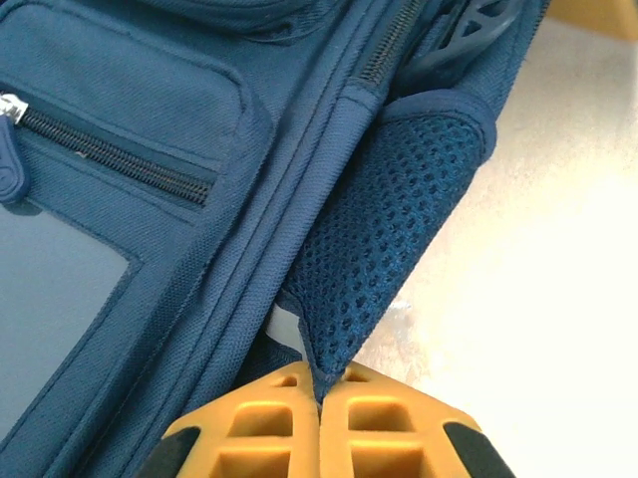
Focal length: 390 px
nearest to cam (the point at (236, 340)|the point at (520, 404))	The point at (236, 340).
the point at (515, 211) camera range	161 mm.
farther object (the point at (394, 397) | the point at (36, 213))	The point at (36, 213).
